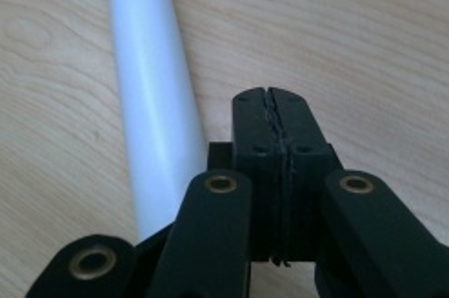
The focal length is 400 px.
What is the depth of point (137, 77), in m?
0.137
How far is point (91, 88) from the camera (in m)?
0.153
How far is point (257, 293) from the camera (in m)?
0.118
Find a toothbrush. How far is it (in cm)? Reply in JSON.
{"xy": [160, 120], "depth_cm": 13.1}
